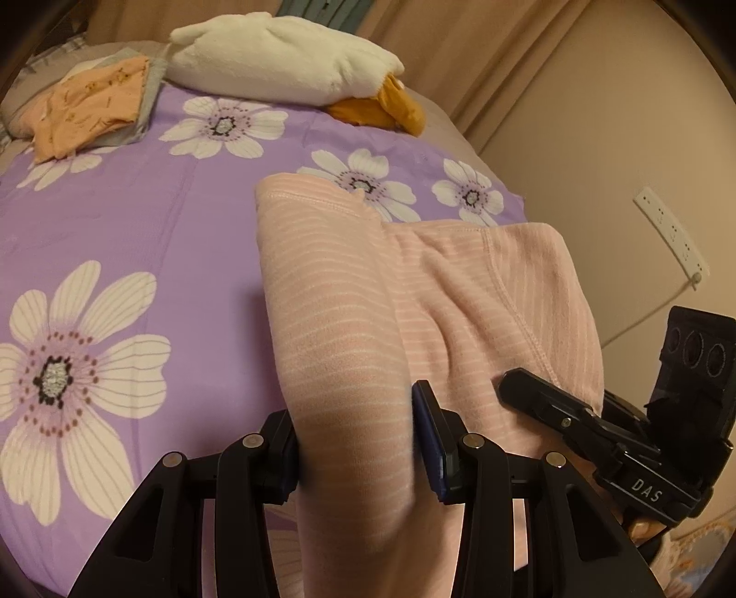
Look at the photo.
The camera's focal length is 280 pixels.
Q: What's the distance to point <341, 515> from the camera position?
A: 8 centimeters
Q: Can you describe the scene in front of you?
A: I'm looking at a bed with a purple cover patterned with big white flowers. Black gripper jaws are holding a piece of soft, striped clothing in front of it, and a second black gripper is at the right. Farther back there are a white plush item with an orange part, some folded clothes and beige curtains.
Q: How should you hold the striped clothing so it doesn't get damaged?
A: Grip it gently, without yanking the fabric.
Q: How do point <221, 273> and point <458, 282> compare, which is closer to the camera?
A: Point <458, 282>
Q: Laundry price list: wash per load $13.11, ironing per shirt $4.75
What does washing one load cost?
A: $13.11
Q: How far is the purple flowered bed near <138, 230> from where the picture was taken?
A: 24 centimeters
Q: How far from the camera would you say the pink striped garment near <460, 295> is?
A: 16 centimeters
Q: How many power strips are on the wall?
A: One.
